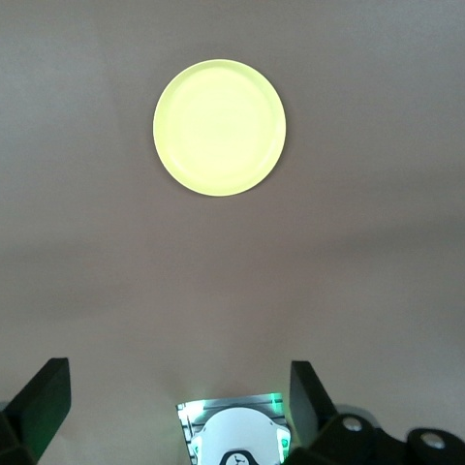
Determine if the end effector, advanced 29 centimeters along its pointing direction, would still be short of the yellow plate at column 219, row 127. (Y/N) Y
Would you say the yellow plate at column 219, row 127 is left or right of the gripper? right
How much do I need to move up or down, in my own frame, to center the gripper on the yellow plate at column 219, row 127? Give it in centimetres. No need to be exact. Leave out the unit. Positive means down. -17
